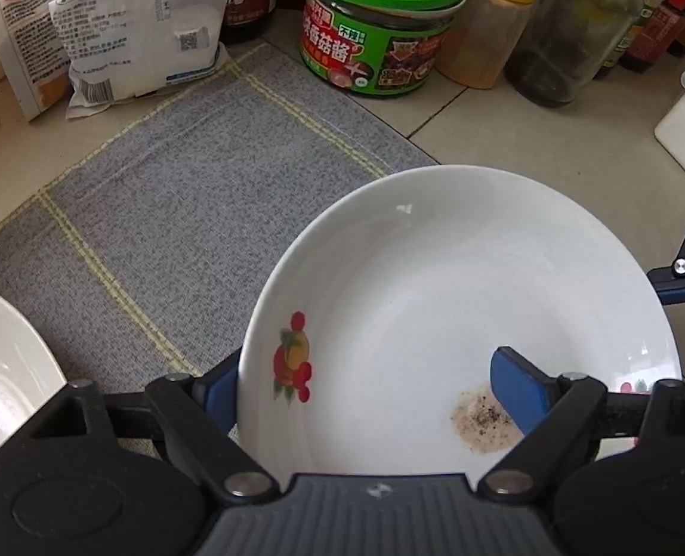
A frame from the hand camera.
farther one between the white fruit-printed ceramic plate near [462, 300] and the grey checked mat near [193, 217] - The grey checked mat
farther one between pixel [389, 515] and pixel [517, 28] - Pixel [517, 28]
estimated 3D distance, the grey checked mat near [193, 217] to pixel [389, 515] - 19.0cm
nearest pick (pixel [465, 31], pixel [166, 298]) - Pixel [166, 298]
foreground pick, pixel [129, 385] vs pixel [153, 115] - Pixel [129, 385]
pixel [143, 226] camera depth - 20.9cm
